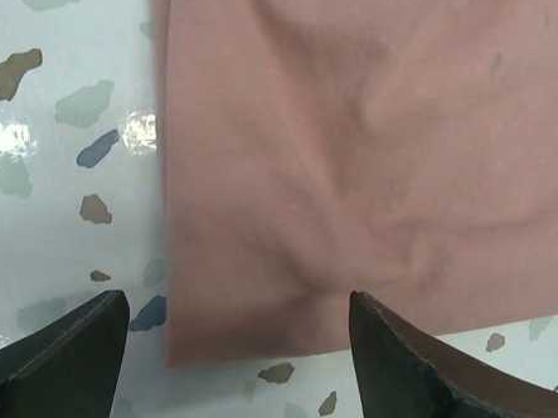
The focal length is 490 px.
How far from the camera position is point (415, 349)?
9.6 centimetres

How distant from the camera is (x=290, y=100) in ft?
0.55

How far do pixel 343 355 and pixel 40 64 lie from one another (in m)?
0.15

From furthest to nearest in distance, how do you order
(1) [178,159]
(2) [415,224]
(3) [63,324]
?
(2) [415,224] > (1) [178,159] > (3) [63,324]

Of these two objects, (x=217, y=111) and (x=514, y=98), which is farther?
(x=514, y=98)

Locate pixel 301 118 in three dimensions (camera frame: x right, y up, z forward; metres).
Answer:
(0.008, 0.031, 0.169)

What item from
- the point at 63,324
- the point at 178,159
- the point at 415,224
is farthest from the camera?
the point at 415,224

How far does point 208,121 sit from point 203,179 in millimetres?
19

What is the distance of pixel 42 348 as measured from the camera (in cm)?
9.5

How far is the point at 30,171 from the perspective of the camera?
0.15 m

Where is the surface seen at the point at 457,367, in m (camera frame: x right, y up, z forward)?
(0.032, -0.028, 0.087)

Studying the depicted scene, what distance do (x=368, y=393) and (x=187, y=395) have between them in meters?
0.07

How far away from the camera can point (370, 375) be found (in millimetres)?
119

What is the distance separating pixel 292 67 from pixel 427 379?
0.11 metres

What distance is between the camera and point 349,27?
16.4 centimetres

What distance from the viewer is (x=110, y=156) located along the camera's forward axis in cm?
15.9

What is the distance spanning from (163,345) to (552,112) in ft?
0.58

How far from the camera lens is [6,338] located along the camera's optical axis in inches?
5.92

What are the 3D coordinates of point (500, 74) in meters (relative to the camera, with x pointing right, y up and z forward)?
(0.084, 0.051, 0.188)

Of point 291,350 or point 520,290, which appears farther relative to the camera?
point 520,290

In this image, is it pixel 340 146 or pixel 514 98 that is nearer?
pixel 340 146

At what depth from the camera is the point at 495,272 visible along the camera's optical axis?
0.20 meters

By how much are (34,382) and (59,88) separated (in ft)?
0.33
